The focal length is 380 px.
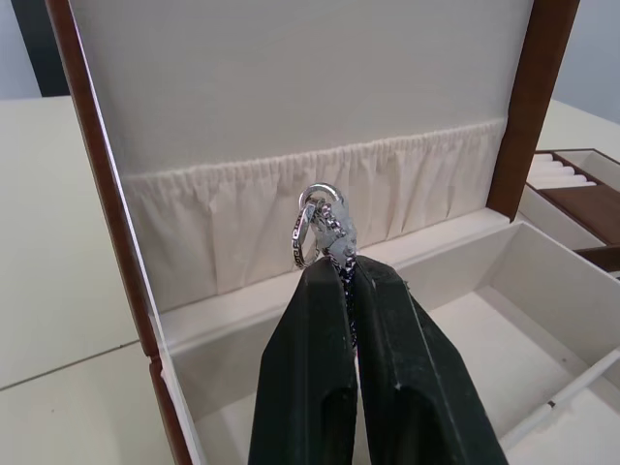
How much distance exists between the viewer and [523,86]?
0.702 ft

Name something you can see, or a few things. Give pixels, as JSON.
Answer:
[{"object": "chain", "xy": [320, 219]}]

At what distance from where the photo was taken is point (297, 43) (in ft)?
0.484

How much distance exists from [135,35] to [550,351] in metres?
0.251

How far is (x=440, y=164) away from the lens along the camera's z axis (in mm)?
208

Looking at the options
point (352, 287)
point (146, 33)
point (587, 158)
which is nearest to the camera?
point (352, 287)

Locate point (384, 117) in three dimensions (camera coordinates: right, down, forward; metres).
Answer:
(0.035, -0.054, 0.181)

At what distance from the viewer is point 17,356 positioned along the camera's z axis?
7.50 inches

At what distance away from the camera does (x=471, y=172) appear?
0.226 m

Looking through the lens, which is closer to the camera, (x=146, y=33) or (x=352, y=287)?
(x=352, y=287)

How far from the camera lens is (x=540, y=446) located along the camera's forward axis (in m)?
0.173

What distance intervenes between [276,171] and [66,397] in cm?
14.4

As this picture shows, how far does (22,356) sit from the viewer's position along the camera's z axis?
0.626 feet

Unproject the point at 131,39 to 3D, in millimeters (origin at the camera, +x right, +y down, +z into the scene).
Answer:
(-57, -61, 119)

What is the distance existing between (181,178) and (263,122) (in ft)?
0.128

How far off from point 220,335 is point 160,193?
0.058 m

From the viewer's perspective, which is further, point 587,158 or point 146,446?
point 587,158

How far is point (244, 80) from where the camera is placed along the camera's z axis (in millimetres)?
142
